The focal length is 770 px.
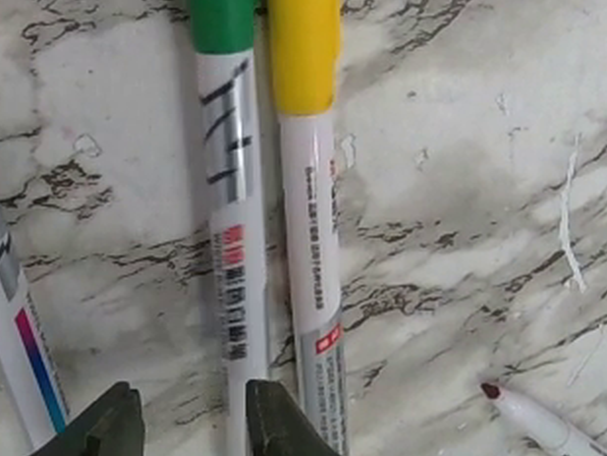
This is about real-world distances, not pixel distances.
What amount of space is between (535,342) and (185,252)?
99 mm

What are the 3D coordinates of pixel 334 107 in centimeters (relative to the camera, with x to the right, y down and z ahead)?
(0.6, -2.3, 15.3)

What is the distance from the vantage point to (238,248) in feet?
0.475

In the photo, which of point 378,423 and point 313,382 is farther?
point 378,423

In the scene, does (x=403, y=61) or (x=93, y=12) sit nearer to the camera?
(x=93, y=12)

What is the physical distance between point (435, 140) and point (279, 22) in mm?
47

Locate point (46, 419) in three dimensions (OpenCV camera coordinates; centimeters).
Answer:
(-5.0, 3.7, 14.2)

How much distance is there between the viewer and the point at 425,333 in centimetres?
18.5

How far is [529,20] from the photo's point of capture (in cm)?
16.3

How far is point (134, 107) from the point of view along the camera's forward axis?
5.38 inches

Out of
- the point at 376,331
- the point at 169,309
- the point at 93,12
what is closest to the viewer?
the point at 93,12

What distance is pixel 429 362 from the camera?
0.620 ft

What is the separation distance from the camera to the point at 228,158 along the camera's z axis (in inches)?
5.44

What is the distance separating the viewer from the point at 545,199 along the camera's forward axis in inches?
7.21

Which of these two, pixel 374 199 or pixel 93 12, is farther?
pixel 374 199

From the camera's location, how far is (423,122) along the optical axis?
16.2 centimetres

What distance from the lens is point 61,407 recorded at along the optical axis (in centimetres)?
14.4

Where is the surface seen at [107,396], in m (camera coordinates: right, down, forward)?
(-0.034, 0.029, 0.127)

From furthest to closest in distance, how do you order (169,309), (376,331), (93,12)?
(376,331)
(169,309)
(93,12)

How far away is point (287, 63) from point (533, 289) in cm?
9.3

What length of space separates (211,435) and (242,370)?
0.080 ft

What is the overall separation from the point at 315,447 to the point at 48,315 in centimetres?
6.7

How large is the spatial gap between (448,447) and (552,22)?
107 millimetres
